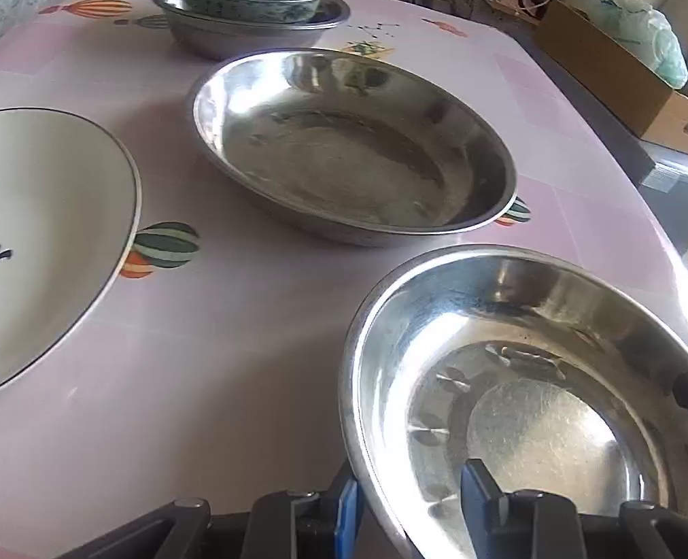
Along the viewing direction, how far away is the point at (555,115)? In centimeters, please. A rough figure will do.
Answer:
48 centimeters.
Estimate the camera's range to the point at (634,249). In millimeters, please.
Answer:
340 millimeters.
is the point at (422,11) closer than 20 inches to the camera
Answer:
No.
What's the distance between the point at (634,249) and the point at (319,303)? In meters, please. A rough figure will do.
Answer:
0.26 meters.
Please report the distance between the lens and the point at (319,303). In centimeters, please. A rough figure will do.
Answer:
23 centimeters.
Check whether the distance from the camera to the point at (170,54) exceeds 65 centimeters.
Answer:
No.
